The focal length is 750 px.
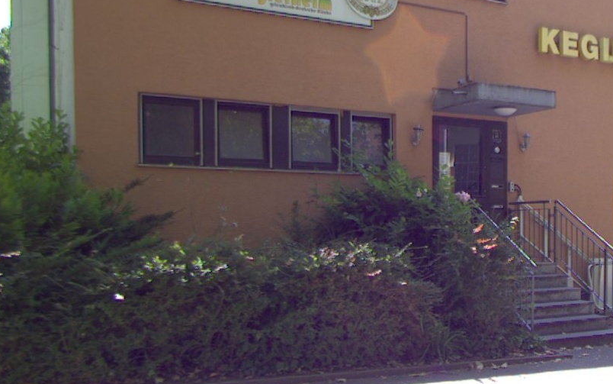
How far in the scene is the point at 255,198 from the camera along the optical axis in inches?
428

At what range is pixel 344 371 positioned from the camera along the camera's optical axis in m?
7.63

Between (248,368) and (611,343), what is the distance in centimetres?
517

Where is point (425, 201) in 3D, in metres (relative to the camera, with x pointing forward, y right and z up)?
(10.13, 1.61, -0.12)

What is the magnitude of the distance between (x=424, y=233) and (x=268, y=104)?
296 cm

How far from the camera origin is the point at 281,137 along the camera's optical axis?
1114cm

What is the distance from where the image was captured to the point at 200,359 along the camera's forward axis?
727cm

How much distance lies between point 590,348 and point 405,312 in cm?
286

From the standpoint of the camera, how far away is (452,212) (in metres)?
8.95

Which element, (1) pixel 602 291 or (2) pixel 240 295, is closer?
(2) pixel 240 295

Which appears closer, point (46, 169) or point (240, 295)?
point (240, 295)

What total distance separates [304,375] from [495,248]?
2915 mm

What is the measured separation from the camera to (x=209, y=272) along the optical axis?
7.27m

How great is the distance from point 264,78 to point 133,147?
2005mm

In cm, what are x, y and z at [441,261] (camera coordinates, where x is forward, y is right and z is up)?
(919, 168, -83)

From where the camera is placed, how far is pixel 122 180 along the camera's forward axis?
10.2 m

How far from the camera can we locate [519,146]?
12.6 metres

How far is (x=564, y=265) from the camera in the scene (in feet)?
36.5

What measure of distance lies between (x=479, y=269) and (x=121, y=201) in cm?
469

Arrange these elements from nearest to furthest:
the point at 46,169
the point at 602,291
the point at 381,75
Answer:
the point at 46,169
the point at 381,75
the point at 602,291

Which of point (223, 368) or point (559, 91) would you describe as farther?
point (559, 91)

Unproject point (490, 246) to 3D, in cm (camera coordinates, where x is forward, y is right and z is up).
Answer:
(882, 221, -62)

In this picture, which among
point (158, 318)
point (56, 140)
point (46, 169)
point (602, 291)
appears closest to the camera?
point (158, 318)
